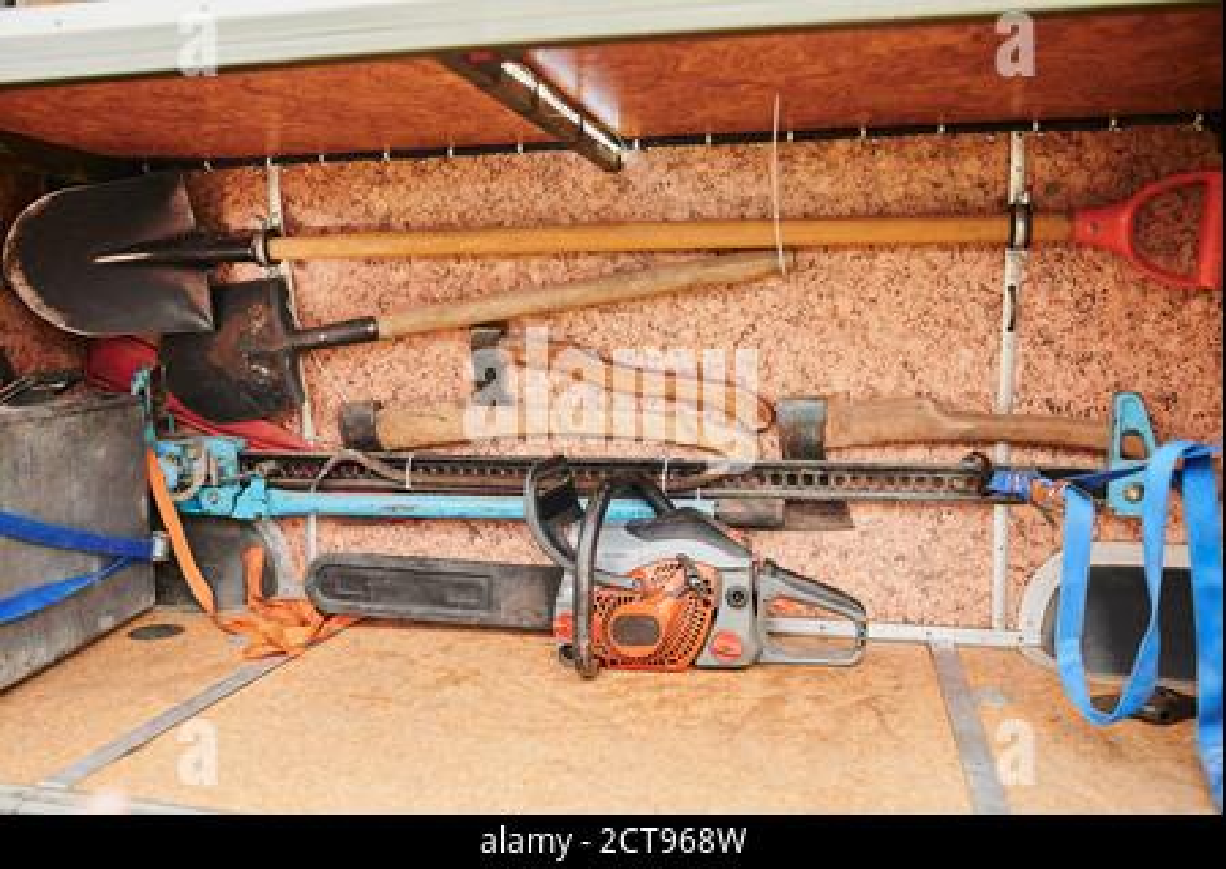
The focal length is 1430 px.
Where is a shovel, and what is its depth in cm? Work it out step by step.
Pixel: (276, 344)
Edges: (167, 371), (788, 257)
Size in the image = sqrt((788 - 167)**2 + (371 - 257)**2) = 631 px
Actual size ~ 82.0 cm
Depth = focal length * actual size / size in the image = 1430 * 82.0 / 631 = 185.8 cm
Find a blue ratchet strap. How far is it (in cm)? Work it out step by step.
Pixel: (1153, 578)
Edges: (1148, 461), (1219, 807)
Size in the image = sqrt((1219 - 1148)**2 + (807 - 461)**2) = 353 px
Actual size ~ 31.7 cm
Depth = focal length * actual size / size in the image = 1430 * 31.7 / 353 = 128.4 cm
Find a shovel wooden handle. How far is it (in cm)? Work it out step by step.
Pixel: (671, 238)
Edges: (268, 249), (1069, 227)
Size in the image = sqrt((1069 - 268)**2 + (249 - 227)**2) = 801 px
Actual size ~ 94.2 cm
Depth = focal length * actual size / size in the image = 1430 * 94.2 / 801 = 168.2 cm
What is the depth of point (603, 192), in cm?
175.5
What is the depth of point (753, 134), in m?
1.706
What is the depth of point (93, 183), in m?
1.838
